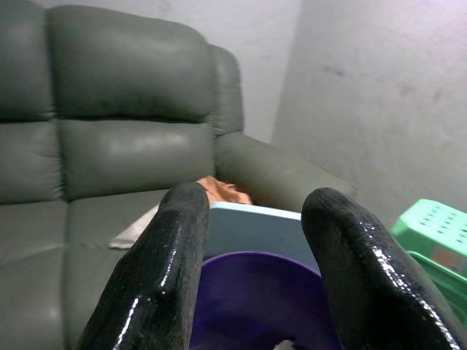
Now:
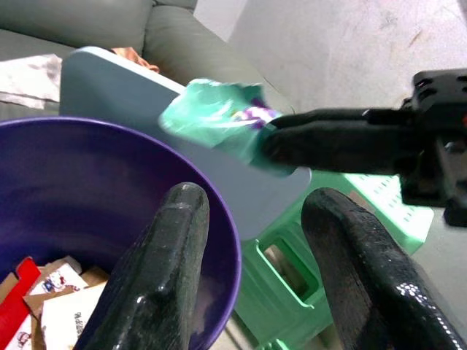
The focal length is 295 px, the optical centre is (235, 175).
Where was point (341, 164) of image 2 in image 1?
moved
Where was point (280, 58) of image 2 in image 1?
[322, 140]
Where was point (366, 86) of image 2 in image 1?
[409, 144]
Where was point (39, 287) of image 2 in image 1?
out of view
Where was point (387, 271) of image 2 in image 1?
on the gripper
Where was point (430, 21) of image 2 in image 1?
[444, 80]
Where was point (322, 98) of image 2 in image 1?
[373, 164]
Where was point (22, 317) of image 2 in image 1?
out of view
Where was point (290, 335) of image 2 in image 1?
out of view
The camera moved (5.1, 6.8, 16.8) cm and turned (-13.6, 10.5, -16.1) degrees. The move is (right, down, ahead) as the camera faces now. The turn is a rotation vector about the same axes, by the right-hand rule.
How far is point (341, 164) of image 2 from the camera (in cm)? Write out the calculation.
Match in image 1: it moved, so can't triangulate
Depth ≈ 14.9 cm
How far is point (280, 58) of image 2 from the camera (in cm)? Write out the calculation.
Match in image 1: (322, 140)
Lens distortion: small
Corrected for the turn = (322, 140) rotated by (13.6, -10.5, 16.1) degrees = (285, 88)
Shift in y = 88 - 58 = 30 px
Pixels from centre = 88 - 175 = -87 px
Depth = (focal length · move down - pixels from centre · move ahead) / shift = (295 · 6.8 - (-87) · 16.8) / 30 = (2006 - (-1461.6)) / 30 = 3467.6 / 30 = 115.6 cm
